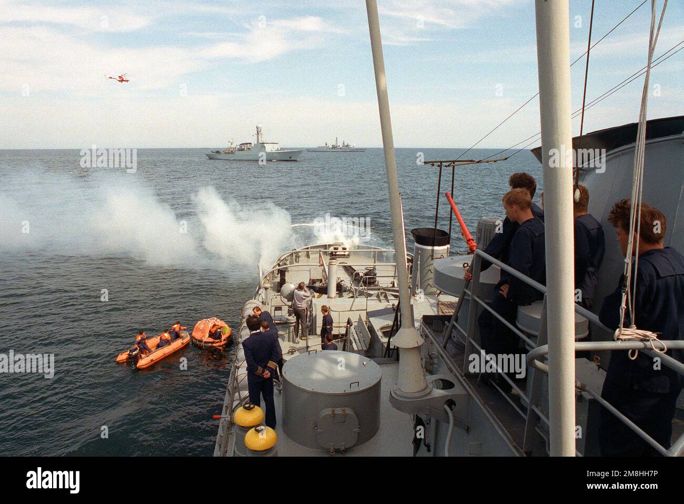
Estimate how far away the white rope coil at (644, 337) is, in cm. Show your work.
Opposite edges: (614, 331), (666, 351)
Real size ≈ 26.9 cm
Apparent size = √((666 − 614)² + (351 − 331)²) = 56 px
Focal length ≈ 480 px
Depth = focal length × real size ÷ apparent size = 480 × 26.9 ÷ 56 = 230.6 cm
